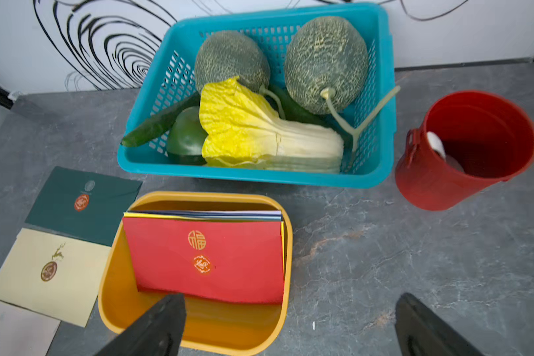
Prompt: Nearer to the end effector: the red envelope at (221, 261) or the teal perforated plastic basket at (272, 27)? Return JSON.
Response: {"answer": "red envelope"}

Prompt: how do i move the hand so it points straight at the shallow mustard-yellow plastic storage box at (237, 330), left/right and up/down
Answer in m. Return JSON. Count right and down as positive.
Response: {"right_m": -0.06, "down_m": 0.18}

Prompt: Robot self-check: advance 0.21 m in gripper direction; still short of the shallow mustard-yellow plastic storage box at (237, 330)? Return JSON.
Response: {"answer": false}

